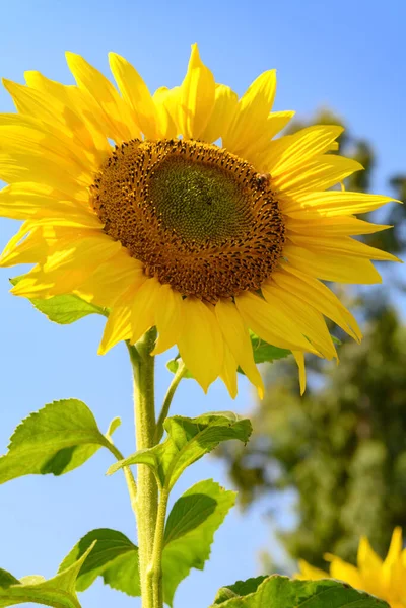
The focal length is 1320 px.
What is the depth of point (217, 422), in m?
0.774
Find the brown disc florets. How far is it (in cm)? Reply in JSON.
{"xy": [191, 215], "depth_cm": 88.0}
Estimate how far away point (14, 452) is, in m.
0.821
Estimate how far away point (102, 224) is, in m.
0.828
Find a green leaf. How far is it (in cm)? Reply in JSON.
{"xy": [295, 595], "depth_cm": 76.0}
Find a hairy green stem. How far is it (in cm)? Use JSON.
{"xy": [168, 400], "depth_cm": 85.2}
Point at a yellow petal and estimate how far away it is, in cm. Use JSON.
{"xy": [333, 204], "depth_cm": 89.3}
